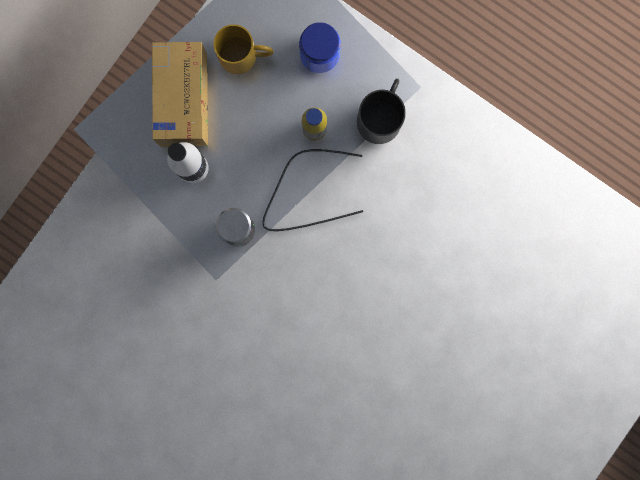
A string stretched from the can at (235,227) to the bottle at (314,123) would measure 0.24 meters.
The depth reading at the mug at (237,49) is 1.97 meters.
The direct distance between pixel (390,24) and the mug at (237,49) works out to 0.88 meters.
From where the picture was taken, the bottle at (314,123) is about 1.83 meters away.
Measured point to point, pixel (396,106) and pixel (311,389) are 0.57 meters apart.
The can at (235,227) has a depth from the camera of 1.83 meters.
